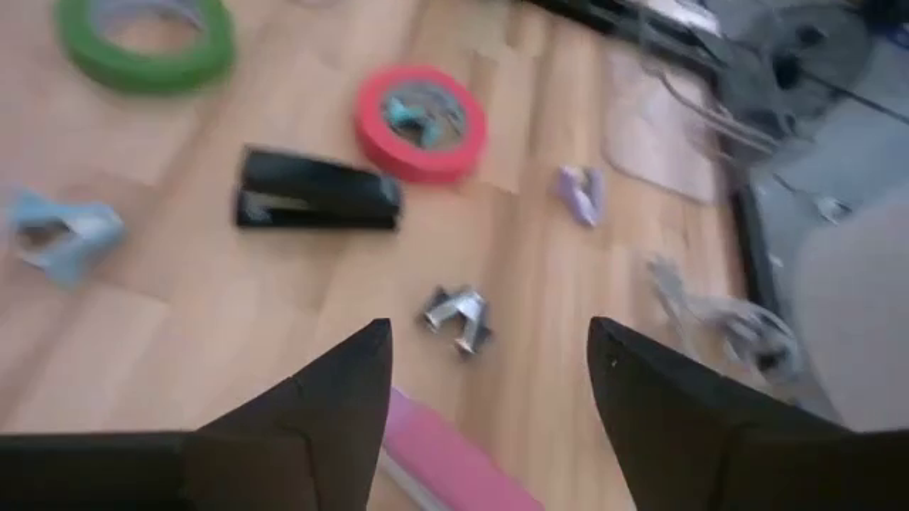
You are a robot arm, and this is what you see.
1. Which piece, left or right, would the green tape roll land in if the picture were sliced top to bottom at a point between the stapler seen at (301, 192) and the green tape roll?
Left
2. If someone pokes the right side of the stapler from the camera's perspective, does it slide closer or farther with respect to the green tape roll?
Closer
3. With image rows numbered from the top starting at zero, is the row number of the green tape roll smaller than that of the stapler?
Yes
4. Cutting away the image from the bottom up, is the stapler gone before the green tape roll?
Yes
